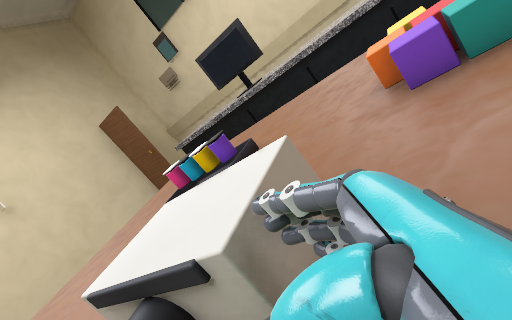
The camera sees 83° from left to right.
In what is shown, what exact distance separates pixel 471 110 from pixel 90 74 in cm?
644.0

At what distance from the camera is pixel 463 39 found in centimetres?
30.1

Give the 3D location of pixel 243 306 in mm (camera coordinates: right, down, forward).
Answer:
(-7, 78, 152)

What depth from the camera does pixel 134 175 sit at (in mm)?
5328

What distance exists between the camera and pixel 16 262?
3.653m

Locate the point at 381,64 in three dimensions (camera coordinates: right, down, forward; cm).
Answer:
(17.0, -12.9, 38.9)

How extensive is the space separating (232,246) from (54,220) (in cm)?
499.3

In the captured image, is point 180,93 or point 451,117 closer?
point 451,117

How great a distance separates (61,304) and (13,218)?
4.231 meters

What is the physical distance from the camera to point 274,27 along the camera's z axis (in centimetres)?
444.1

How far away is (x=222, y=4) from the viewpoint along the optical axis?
452.7cm

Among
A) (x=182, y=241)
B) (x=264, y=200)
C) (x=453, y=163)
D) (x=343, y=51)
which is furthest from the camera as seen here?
(x=343, y=51)

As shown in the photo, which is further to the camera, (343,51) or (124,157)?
(124,157)

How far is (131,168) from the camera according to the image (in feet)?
17.522

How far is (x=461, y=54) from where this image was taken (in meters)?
0.335

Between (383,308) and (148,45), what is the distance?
6.100m

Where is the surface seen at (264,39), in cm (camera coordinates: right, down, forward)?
(13.6, -192.2, 458.9)

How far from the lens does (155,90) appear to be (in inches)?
231.52

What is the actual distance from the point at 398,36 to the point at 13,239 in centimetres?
486.5

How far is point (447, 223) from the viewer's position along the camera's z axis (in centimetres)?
5.2

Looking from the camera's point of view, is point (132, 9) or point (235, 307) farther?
point (132, 9)

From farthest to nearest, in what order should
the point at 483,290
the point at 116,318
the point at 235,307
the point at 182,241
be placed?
the point at 116,318, the point at 182,241, the point at 235,307, the point at 483,290

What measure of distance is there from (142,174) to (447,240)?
5.839 metres
